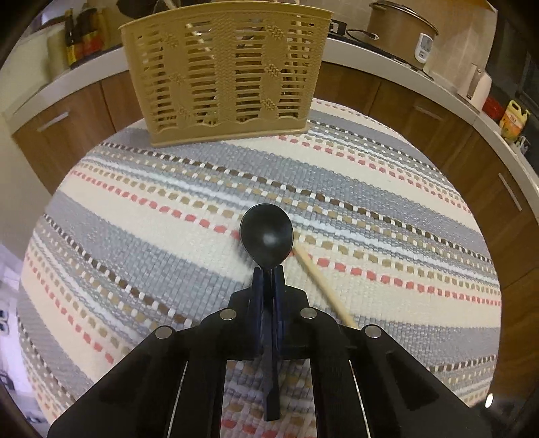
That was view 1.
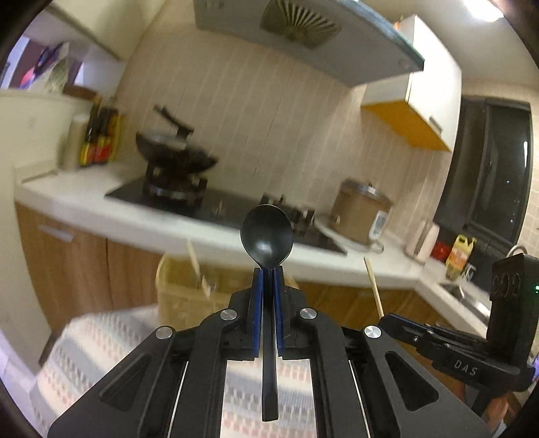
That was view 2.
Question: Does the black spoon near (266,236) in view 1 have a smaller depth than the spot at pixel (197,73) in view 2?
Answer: yep

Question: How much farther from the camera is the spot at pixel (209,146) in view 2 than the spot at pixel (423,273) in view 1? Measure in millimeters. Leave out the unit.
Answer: 749

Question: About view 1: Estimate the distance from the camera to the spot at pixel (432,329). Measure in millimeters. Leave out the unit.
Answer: 112

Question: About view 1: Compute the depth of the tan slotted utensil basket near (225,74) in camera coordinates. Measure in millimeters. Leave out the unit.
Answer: 145

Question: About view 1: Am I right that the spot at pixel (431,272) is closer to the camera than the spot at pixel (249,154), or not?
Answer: yep

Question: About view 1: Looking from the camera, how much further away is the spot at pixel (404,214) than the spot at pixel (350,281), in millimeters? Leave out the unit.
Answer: 37

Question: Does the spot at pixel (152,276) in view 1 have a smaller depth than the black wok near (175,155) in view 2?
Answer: yep

